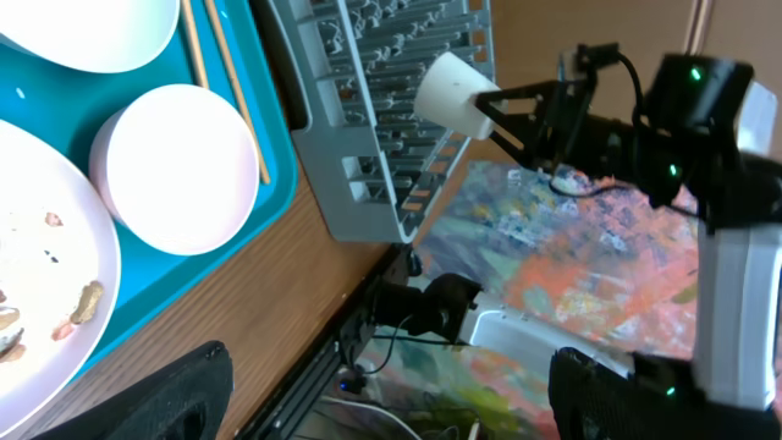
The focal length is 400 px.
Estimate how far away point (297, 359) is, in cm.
47.7
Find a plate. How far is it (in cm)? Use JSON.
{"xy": [44, 187], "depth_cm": 23.4}
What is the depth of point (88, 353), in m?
0.255
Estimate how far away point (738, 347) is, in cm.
38.0
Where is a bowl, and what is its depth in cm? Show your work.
Pixel: (175, 175)
Edge pixels: (133, 102), (227, 239)
Span in the image = √((227 - 133)² + (239 - 102)²) = 166 px
Physical span ≈ 11.8 cm
Depth = focal length · physical span / span in the image = 400 · 11.8 / 166 = 28.4 cm
